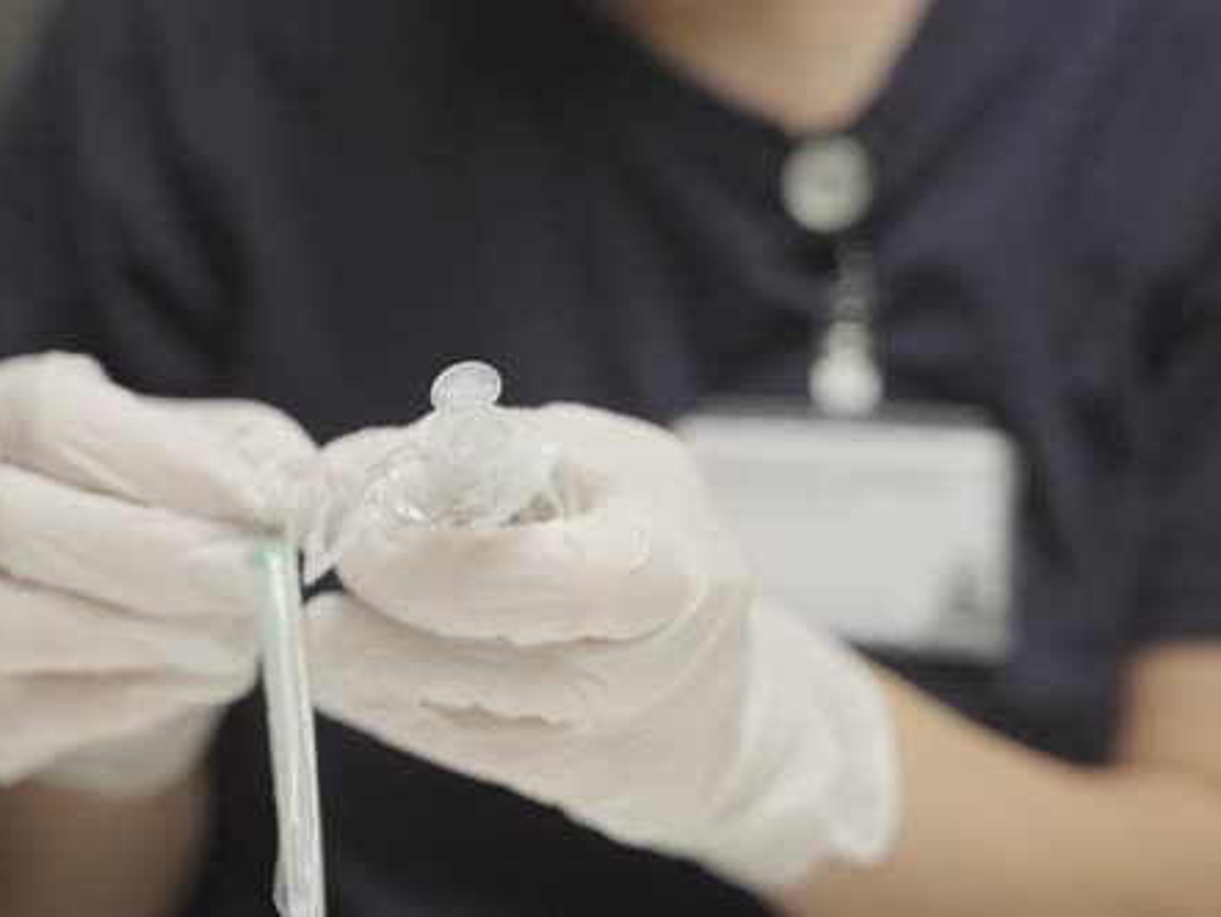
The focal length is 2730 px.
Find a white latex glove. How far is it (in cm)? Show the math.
Location: (614, 667)
Opposite edges: (327, 457), (890, 799)
Size in pixels = sqrt((890 - 327)**2 + (799 - 457)**2) = 659 px
Actual size ~ 14.5 cm
Distance from the camera = focal length * actual size / size in pixels = 2730 * 14.5 / 659 = 60.1 cm
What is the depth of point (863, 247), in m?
0.735
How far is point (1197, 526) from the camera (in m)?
0.717
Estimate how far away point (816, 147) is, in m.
0.737
